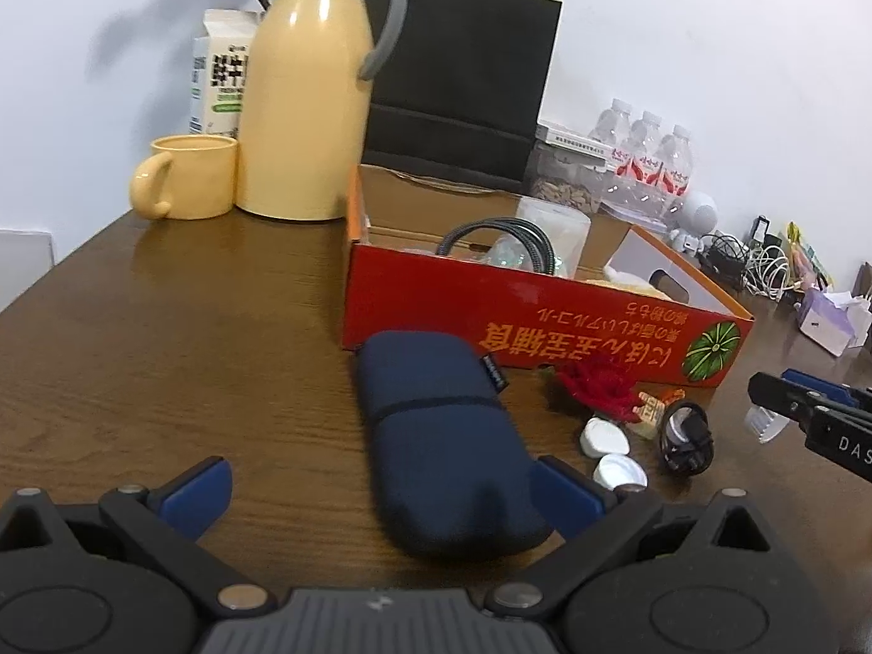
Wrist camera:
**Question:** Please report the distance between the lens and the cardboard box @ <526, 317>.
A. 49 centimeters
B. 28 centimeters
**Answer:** B

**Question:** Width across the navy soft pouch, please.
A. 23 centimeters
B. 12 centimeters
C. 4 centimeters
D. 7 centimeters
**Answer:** D

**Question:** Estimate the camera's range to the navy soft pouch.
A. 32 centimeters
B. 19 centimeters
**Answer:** B

